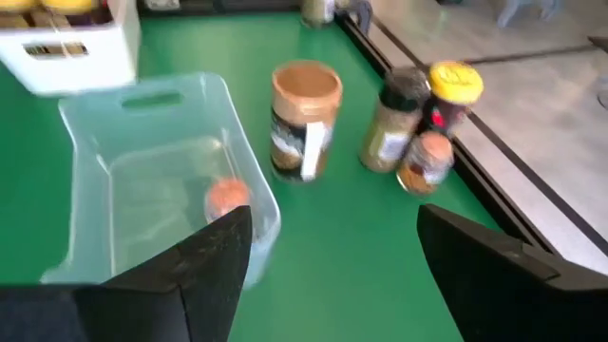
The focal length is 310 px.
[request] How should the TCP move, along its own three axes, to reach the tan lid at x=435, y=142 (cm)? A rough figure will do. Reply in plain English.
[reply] In the end effector's own frame, reaching the tan lid at x=435, y=142 takes a move of 12 cm right, 3 cm down and 20 cm forward.
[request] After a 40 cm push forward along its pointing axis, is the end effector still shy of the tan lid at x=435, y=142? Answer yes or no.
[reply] no
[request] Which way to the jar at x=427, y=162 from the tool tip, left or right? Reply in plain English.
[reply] I'd say right.
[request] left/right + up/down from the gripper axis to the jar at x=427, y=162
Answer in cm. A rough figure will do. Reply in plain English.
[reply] To center the jar at x=427, y=162 on the tool axis, the gripper moves 11 cm right and 5 cm down.
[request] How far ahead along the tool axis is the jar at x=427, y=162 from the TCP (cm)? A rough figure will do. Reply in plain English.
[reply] 20 cm in the pointing direction.
